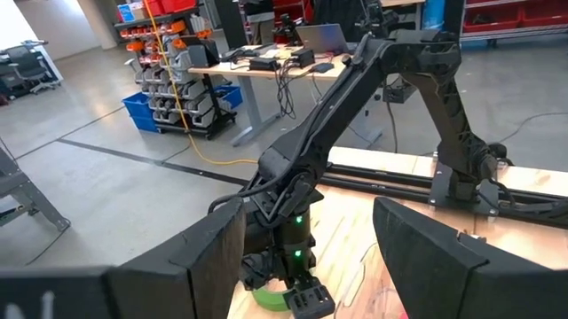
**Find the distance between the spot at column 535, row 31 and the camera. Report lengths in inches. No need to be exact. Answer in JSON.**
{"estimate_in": 135}

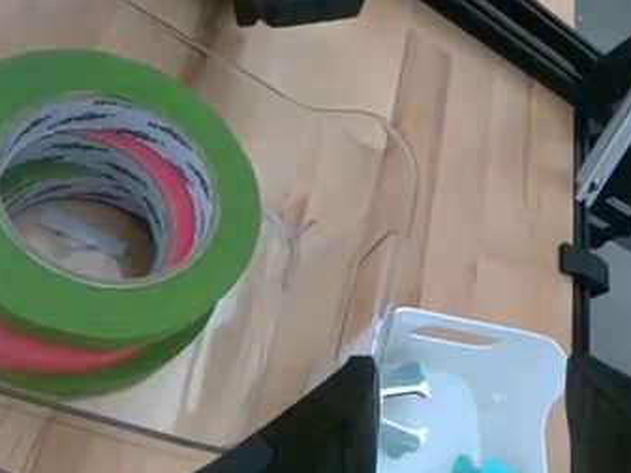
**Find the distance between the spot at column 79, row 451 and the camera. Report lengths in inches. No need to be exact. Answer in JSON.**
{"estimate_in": 11}

